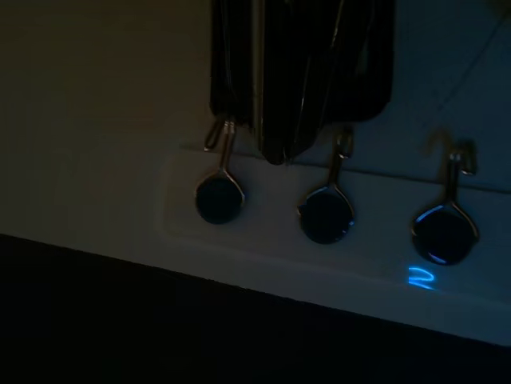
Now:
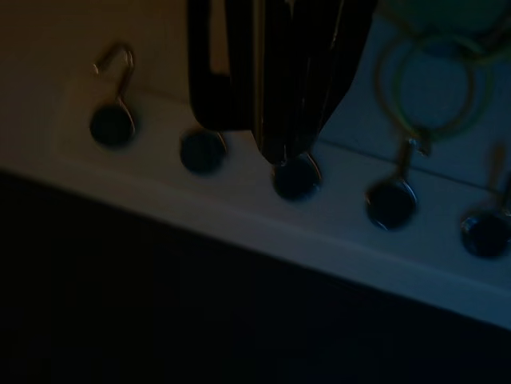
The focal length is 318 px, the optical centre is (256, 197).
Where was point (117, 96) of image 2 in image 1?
[221, 167]
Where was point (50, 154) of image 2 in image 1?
[157, 235]
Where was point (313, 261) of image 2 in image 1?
[473, 330]
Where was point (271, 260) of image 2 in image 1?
[418, 331]
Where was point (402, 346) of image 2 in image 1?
out of view
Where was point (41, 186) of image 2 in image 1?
[151, 269]
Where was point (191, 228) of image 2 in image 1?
[317, 301]
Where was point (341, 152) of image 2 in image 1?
[496, 199]
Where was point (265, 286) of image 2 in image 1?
[414, 361]
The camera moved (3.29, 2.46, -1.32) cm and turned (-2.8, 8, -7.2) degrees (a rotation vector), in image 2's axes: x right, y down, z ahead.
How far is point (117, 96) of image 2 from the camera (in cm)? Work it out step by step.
Match in image 1: (221, 167)
Lens distortion: small
With the camera's turn undone = (221, 167) rotated by (2.8, -8, 7.2) degrees = (180, 143)
Parallax in x = 180 - 117 = 63 px
Pixels from centre = 180 - 256 = -76 px
Depth = (focal length * move right - pixels from centre * move ahead) / parallax = (318 * 3.29 - (-76) * (-1.32)) / 63 = (1046.22 - 100.32) / 63 = 945.9 / 63 = 15.0 cm
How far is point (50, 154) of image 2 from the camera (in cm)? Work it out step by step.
Match in image 1: (157, 235)
Lens distortion: small
With the camera's turn undone = (157, 235) rotated by (2.8, -8, 7.2) degrees = (103, 205)
Parallax in x = 103 - 50 = 53 px
Pixels from centre = 103 - 256 = -153 px
Depth = (focal length * move right - pixels from centre * move ahead) / parallax = (318 * 3.29 - (-153) * (-1.32)) / 53 = (1046.22 - 201.96) / 53 = 844.26 / 53 = 15.9 cm
